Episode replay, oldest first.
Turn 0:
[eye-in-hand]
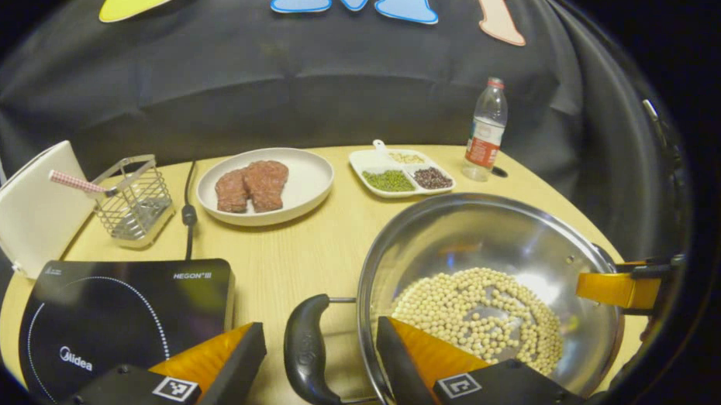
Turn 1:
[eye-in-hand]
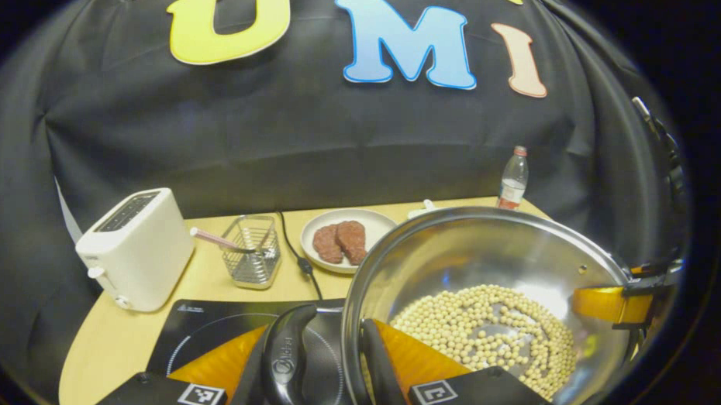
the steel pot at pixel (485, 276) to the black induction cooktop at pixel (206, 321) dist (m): 0.355
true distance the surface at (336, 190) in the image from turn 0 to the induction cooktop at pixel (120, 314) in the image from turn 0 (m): 0.334
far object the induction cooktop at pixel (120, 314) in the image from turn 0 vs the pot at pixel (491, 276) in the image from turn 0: pot
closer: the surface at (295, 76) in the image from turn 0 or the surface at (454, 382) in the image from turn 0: surface at (454, 382) in the image from turn 0
